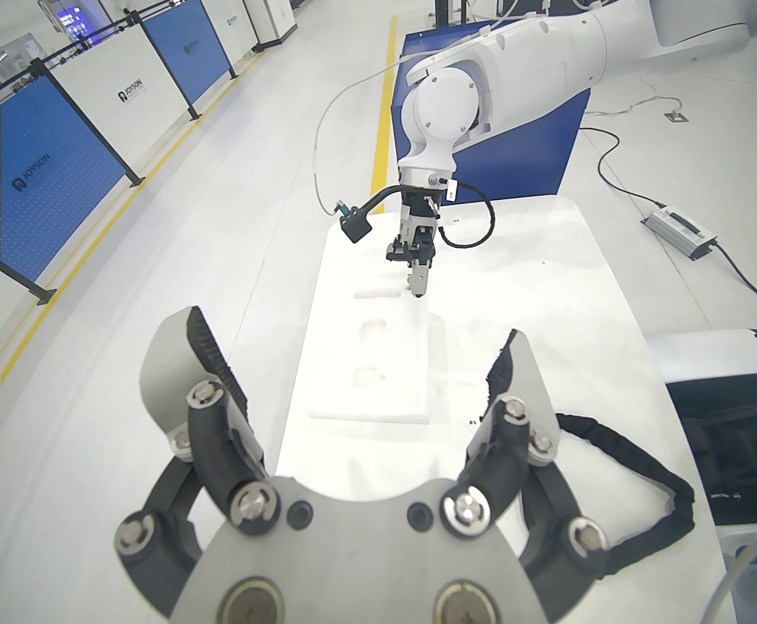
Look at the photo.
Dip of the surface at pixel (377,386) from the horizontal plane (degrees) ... 4
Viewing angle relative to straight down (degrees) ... 37
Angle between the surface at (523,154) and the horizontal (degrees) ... 90
